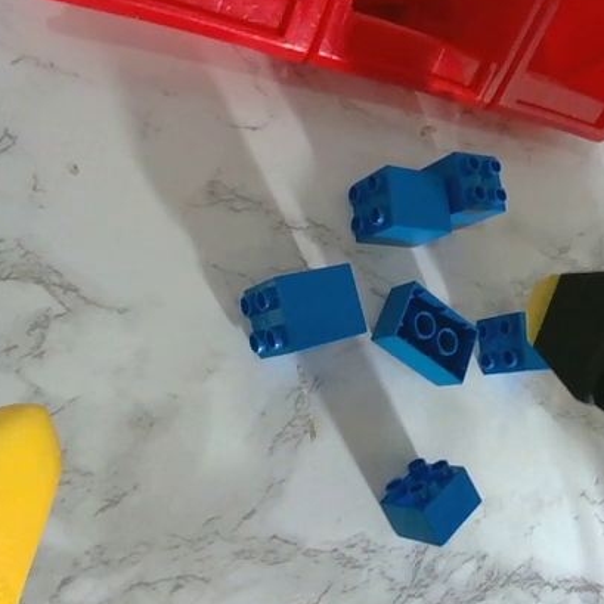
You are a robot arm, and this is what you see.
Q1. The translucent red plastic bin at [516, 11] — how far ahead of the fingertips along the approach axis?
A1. Approximately 26.9cm

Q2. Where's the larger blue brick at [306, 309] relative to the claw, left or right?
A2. Left

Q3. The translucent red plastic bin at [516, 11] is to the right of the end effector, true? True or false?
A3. True

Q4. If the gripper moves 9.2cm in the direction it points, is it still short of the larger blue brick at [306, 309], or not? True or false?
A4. True

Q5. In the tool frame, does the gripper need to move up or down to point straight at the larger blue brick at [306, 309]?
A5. Down

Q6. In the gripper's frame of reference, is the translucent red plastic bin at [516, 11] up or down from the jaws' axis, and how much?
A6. 3.6cm up

